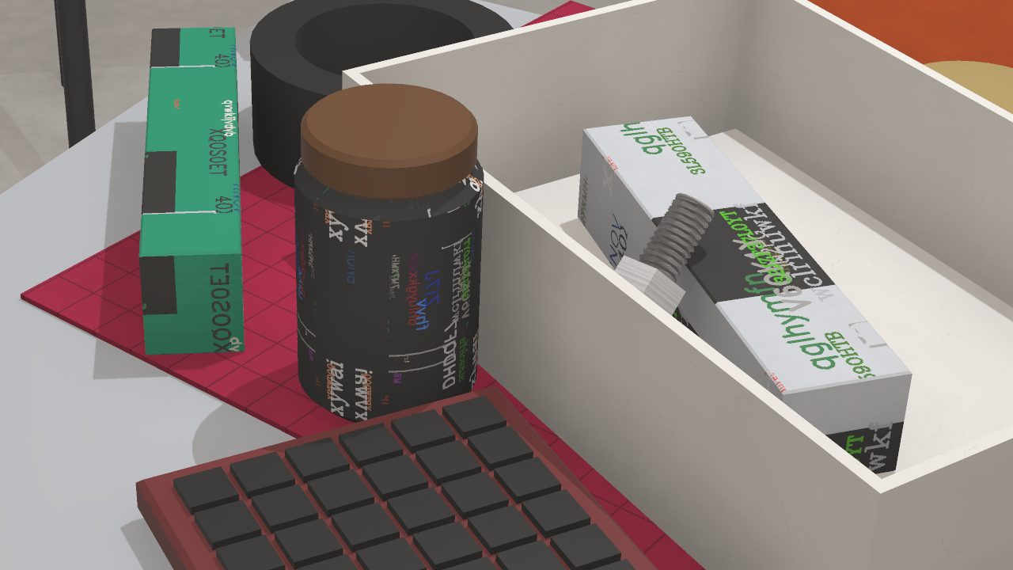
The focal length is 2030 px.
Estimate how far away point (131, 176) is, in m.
0.85
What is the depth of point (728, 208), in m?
0.75
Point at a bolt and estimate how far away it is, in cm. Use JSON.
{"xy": [668, 252], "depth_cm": 70.8}
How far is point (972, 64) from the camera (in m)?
0.88
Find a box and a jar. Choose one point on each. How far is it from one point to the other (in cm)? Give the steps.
Box: at (191, 195), depth ≈ 74.5 cm
Jar: at (387, 249), depth ≈ 65.5 cm
Difference in the image plane ≈ 8.0 cm
Depth difference = 74.5 - 65.5 = 9.0 cm
Total distance = √(difference in the image plane² + depth difference²) = √(8.0² + 9.0²) = 12.0 cm
